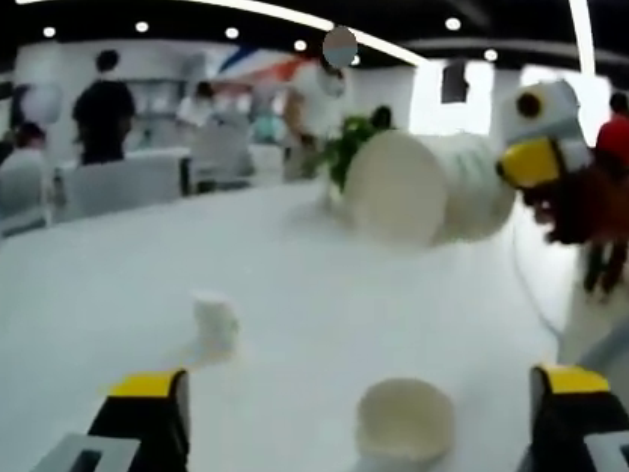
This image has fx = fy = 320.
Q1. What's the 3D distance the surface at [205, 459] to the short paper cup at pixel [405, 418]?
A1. 19.7 centimetres

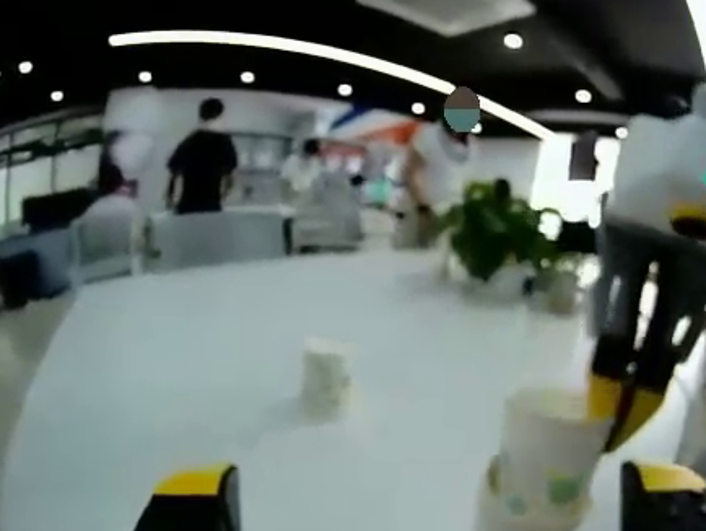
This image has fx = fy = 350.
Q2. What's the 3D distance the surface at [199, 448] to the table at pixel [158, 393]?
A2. 14.0 centimetres

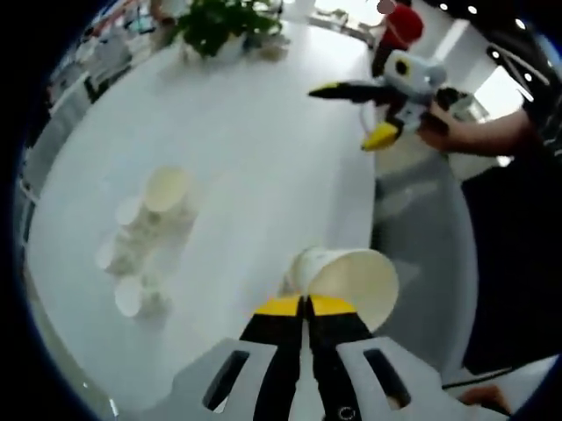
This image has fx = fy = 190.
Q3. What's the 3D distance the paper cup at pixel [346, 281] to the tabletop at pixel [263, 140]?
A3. 33.2 centimetres

